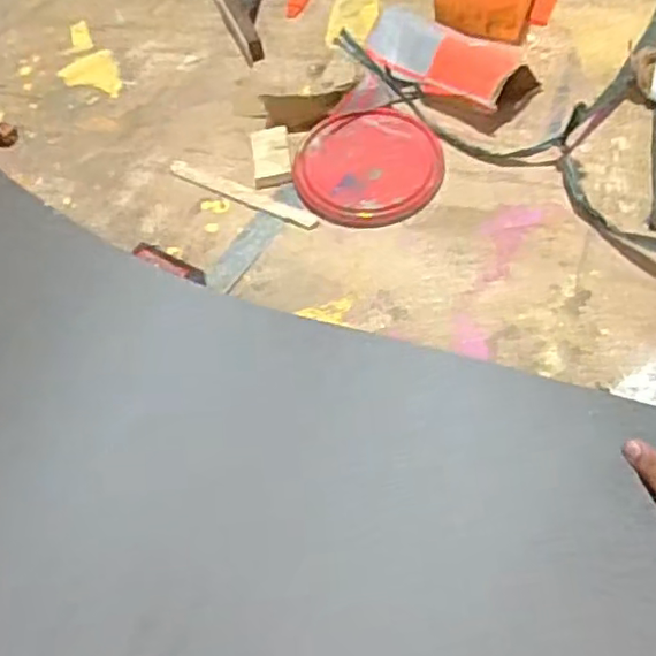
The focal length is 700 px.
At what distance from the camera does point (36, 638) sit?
1.975ft

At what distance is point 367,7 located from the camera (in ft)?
3.45

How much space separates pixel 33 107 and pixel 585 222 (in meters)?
0.74

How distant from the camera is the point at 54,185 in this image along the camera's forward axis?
92.7cm

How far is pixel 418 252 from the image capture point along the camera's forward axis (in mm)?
797

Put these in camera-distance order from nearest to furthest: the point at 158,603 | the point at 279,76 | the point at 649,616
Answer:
the point at 649,616
the point at 158,603
the point at 279,76

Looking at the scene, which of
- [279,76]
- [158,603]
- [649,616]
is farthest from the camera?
[279,76]

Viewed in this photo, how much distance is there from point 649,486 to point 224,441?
0.39m

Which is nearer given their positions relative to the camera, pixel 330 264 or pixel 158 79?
pixel 330 264

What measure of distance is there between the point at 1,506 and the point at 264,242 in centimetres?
39.0

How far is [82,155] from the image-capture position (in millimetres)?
959

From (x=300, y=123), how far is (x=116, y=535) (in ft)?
1.78

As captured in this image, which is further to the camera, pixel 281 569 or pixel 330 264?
pixel 330 264

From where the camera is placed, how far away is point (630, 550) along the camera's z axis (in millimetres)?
577

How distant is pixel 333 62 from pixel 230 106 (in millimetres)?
160

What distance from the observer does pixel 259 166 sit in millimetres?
886

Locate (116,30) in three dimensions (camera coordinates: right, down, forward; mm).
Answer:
(-304, -431, 1098)

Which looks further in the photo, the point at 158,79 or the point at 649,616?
the point at 158,79

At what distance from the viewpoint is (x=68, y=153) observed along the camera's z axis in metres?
0.96

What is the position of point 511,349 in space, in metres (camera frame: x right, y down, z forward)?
(0.192, 0.023, 0.719)

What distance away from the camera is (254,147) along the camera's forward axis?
90.4 cm

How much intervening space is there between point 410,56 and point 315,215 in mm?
261

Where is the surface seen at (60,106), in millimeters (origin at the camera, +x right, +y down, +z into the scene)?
(-357, -295, 1013)
